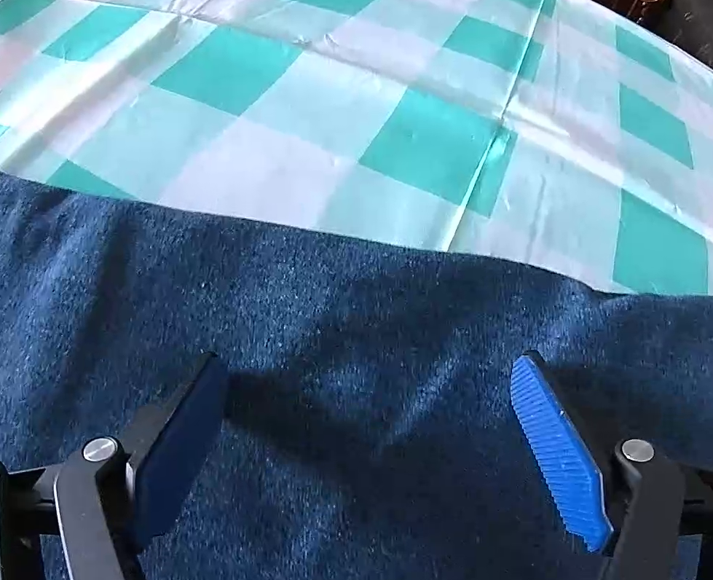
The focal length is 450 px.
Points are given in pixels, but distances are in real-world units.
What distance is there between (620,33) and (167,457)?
41.8cm

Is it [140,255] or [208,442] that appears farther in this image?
[140,255]

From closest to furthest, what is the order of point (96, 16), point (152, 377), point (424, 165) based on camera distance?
point (152, 377), point (424, 165), point (96, 16)

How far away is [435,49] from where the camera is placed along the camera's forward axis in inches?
9.11

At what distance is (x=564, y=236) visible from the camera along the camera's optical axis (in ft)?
0.56

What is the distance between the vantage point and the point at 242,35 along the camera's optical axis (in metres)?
0.22

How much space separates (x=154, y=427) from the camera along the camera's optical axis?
83 millimetres

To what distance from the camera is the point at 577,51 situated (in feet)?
0.85

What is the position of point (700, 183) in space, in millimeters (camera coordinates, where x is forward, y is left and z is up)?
(208, -207, 59)

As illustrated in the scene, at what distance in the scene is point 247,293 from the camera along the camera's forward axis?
0.14 meters

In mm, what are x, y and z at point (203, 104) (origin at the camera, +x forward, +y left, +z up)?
(188, 72, 84)

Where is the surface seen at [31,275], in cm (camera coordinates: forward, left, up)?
(13.4, 11.9, 0.2)

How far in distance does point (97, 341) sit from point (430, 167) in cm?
14.3

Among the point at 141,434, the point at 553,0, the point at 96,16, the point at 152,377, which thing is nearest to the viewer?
the point at 141,434

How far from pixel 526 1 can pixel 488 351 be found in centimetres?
30.6

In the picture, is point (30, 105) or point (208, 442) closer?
point (208, 442)

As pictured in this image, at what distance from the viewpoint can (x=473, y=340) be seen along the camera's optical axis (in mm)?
133

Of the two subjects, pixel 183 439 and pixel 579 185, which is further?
pixel 579 185

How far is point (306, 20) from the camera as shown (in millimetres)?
234

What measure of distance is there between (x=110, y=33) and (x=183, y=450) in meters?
0.26

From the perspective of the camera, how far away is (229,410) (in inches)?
4.74

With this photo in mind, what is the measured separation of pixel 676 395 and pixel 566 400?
7.3cm
